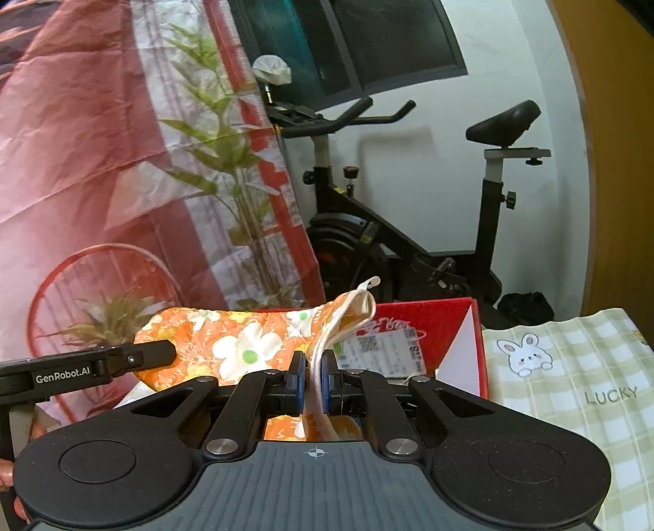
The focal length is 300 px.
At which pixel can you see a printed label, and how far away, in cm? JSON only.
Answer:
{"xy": [380, 351], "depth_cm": 38.1}

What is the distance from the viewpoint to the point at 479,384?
0.693 ft

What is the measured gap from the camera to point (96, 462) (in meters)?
0.042

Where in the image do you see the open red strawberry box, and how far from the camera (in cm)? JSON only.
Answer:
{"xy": [458, 327], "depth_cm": 32.5}

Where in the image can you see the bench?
[572, 409]

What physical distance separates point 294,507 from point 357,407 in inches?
2.12

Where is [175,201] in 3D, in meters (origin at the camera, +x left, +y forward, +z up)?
(0.348, 0.692, 0.209)

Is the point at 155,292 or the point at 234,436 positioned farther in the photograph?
the point at 155,292

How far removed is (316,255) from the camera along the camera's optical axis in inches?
47.62

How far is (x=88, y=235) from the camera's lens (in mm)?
521

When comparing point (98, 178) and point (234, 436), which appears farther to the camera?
point (98, 178)

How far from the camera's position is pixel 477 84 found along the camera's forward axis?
802 mm

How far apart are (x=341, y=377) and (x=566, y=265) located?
114.9 centimetres

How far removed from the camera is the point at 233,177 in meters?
0.825

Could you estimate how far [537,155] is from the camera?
0.608 meters

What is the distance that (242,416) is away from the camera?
6.9 centimetres

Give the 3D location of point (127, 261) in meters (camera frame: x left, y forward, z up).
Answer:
(0.426, 0.603, 0.054)

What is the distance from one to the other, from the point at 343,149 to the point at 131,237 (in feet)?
3.219

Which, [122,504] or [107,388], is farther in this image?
[107,388]

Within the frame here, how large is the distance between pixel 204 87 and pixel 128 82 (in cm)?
23.7
